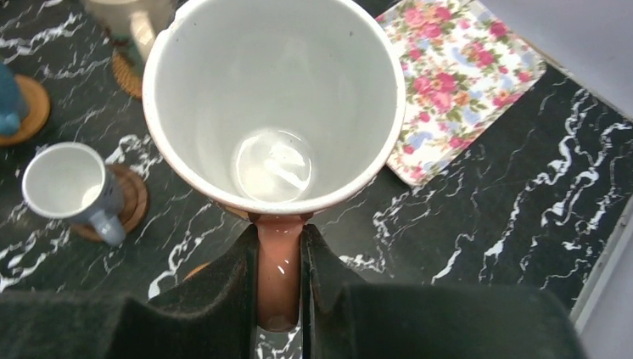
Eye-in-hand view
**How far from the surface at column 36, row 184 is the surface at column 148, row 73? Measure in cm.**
28.8

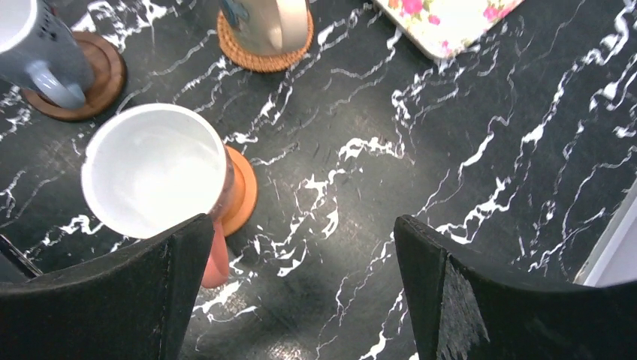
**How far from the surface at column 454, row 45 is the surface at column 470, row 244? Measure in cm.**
20.9

